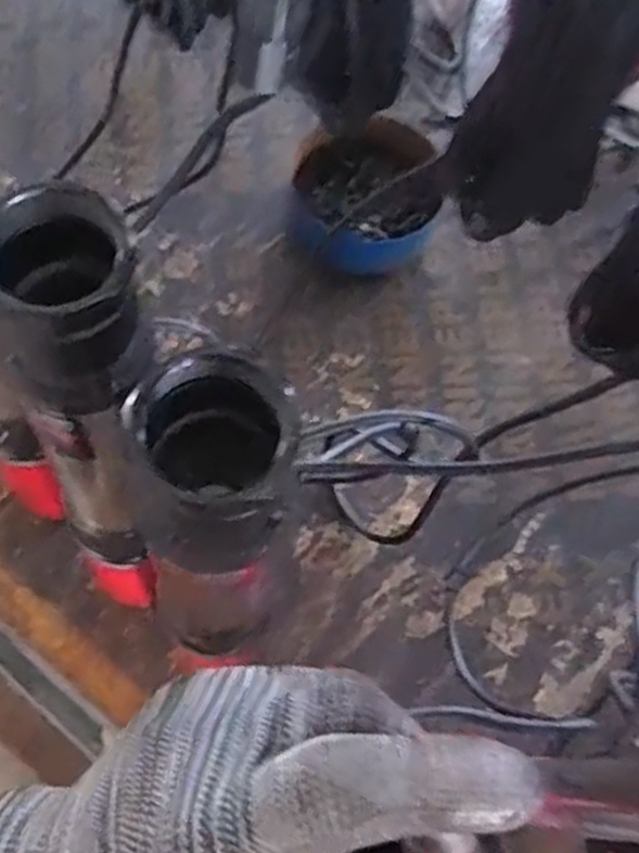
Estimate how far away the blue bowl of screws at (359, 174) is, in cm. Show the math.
Edges: (374, 117), (373, 276)
Real size ≈ 15.2 cm
Size in the image = √((374 - 373)² + (276 - 117)²) = 159 px
Focal length ≈ 850 px
Depth = focal length × real size / size in the image = 850 × 15.2 / 159 = 81.3 cm
